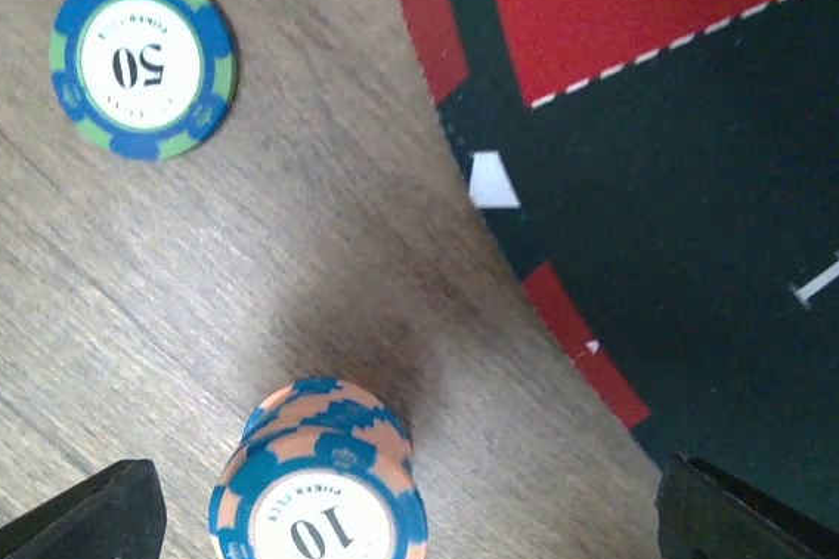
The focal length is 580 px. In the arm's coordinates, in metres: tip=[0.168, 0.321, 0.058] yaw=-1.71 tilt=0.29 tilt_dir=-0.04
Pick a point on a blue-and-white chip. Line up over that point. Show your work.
Blue-and-white chip: pixel (142, 59)
Spot straight below the gripper: (412, 451)
Error right in the picture ≈ -0.057 m
Error up in the picture ≈ 0.078 m
Picture right, in the arm's axes = (cos(yaw), sin(yaw)) = (cos(-1.71), sin(-1.71)) = (-0.139, -0.990)
Picture up, in the arm's axes = (-sin(yaw), cos(yaw)) = (0.990, -0.139)
Move = error right * picture right + error up * picture up = -0.057 * (-0.139, -0.990) + 0.078 * (0.990, -0.139) = (0.085, 0.046) m
Target = tip + move = (0.168, 0.321) + (0.085, 0.046) = (0.253, 0.367) m
Distance to move = sqrt(0.085^2 + 0.046^2) = 0.097 m
Lined up to begin with (within 0.02 m)? 0.097 >= 0.02, so no
